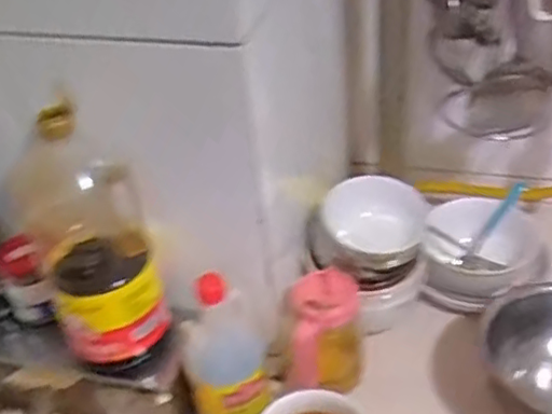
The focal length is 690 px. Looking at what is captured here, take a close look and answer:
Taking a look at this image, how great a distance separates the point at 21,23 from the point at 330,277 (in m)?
0.398

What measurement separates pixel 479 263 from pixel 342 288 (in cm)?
22.9

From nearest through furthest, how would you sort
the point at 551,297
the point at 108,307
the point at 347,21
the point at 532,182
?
1. the point at 108,307
2. the point at 551,297
3. the point at 347,21
4. the point at 532,182

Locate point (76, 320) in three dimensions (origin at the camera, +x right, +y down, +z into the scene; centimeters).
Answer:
(-20.1, 11.4, 69.8)

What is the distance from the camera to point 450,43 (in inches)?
32.00

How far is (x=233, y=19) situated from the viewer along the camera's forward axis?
22.22 inches

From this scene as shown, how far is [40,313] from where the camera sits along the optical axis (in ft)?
2.575

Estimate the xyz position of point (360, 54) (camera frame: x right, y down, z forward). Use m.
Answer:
(0.118, -0.213, 0.951)

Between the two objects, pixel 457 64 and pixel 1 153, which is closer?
pixel 1 153

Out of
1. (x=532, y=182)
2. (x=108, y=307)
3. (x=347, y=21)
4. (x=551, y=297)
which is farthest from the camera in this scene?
(x=532, y=182)

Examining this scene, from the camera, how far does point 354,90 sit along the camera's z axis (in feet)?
3.266

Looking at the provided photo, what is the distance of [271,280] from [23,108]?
1.007 feet

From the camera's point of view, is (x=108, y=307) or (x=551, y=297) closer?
(x=108, y=307)

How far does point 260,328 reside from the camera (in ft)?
2.473

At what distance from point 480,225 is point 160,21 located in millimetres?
510

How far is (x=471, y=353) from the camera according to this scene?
2.588ft

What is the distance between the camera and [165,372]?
30.37 inches

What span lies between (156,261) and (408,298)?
30.5cm

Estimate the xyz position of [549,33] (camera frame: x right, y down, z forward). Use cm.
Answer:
(30.5, -19.4, 75.3)

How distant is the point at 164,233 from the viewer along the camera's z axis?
0.728m

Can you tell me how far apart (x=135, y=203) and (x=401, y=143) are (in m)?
0.481

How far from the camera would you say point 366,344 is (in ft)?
2.718

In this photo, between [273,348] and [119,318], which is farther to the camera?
[273,348]
